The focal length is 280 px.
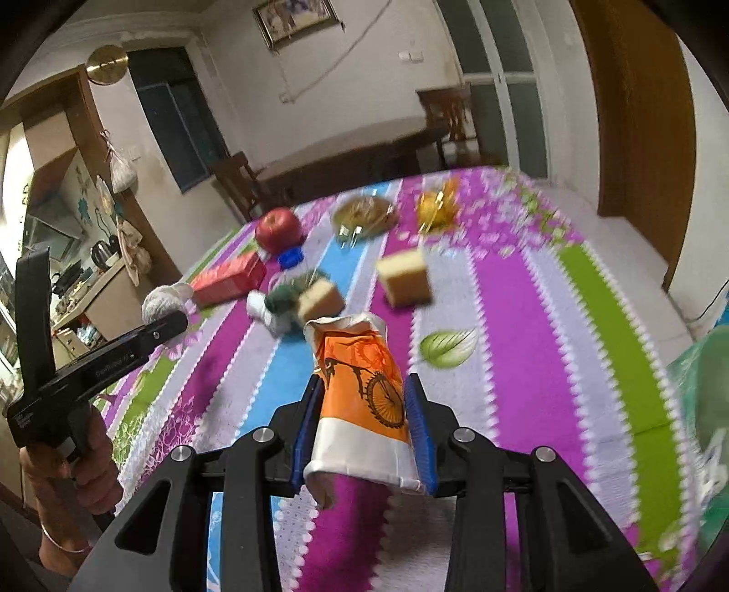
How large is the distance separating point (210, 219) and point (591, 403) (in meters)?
2.100

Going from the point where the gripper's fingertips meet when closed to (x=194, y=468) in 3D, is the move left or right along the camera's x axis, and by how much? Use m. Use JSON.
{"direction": "left", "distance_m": 0.049}

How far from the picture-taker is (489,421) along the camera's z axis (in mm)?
152

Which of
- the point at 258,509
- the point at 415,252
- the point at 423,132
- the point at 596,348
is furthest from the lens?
the point at 423,132

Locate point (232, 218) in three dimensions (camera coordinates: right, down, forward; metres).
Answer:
(-1.019, -0.703, 1.897)

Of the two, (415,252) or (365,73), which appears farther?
(365,73)

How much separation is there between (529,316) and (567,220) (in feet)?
0.647

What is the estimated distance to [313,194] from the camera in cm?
127.7

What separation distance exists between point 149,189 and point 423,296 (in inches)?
68.35

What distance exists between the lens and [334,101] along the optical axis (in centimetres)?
174.8

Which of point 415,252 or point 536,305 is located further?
point 415,252

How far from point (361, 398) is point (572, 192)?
8.736 feet

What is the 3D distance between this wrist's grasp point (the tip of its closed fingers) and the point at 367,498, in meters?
0.076

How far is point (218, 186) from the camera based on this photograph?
1755mm

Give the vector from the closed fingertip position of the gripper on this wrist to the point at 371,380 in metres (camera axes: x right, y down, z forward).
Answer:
(0.001, -0.009, -0.025)

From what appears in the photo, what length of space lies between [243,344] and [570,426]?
309mm

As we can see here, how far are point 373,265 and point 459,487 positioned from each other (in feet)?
0.927

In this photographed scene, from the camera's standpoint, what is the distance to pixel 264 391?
0.228m

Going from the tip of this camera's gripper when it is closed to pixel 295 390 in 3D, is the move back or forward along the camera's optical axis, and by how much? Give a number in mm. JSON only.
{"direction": "forward", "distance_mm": 89}

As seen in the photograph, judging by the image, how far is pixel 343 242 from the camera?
391 mm

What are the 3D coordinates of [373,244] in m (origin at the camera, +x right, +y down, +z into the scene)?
(0.012, -0.086, 0.363)

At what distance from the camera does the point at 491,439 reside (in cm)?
14.2

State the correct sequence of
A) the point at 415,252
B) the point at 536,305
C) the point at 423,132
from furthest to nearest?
the point at 423,132 > the point at 415,252 > the point at 536,305

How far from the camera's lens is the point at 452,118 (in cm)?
166.6

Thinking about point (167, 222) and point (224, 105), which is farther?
point (224, 105)

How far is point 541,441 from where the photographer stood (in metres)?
0.128

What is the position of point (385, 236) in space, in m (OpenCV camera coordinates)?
(0.029, -0.100, 0.372)
